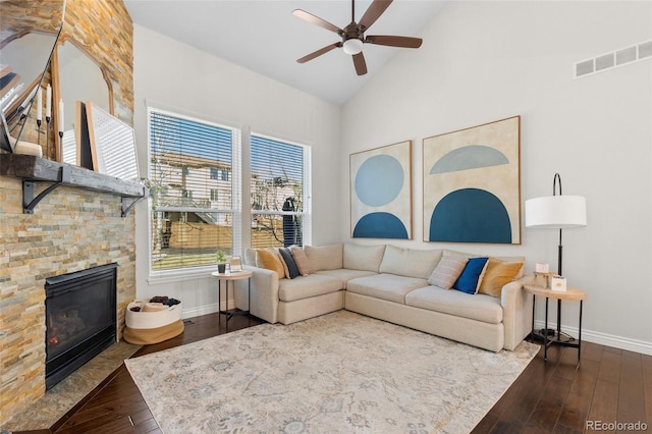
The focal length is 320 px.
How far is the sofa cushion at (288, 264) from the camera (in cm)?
413.3
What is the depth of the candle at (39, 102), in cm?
221.5
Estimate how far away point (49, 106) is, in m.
2.322
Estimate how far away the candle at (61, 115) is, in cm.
245.1
